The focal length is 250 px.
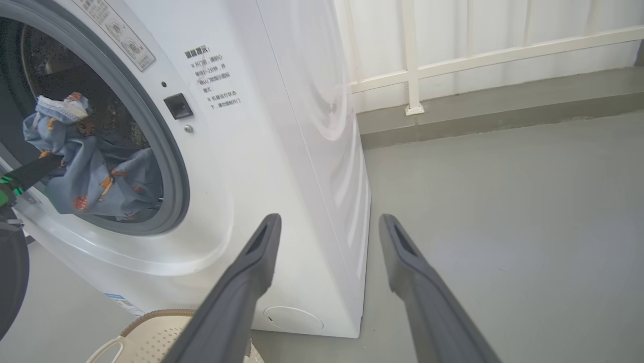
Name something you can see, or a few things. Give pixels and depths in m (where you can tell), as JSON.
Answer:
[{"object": "washing machine door", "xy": [12, 288]}, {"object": "white railing", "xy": [412, 55], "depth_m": 0.807}]

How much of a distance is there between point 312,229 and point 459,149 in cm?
69.6

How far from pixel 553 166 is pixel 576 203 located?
14.1cm

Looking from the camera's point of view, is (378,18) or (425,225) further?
(378,18)

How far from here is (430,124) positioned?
83.5 cm

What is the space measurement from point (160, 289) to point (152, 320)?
0.052m

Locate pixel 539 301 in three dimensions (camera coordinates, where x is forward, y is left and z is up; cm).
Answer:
(39.4, -35.7, -19.9)

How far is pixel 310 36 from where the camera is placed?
11.83 inches

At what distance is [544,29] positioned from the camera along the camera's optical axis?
712 millimetres

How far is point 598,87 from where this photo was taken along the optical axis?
733 millimetres

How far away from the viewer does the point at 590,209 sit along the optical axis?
0.492m

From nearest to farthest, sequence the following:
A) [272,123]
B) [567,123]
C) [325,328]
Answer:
[272,123] < [325,328] < [567,123]

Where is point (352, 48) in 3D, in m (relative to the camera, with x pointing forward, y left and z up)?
(0.834, -0.106, 0.437)

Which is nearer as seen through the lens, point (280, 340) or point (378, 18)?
point (280, 340)

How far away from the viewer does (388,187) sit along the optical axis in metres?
0.727

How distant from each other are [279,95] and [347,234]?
0.820ft

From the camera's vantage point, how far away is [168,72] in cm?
20.3

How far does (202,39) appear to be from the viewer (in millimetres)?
166
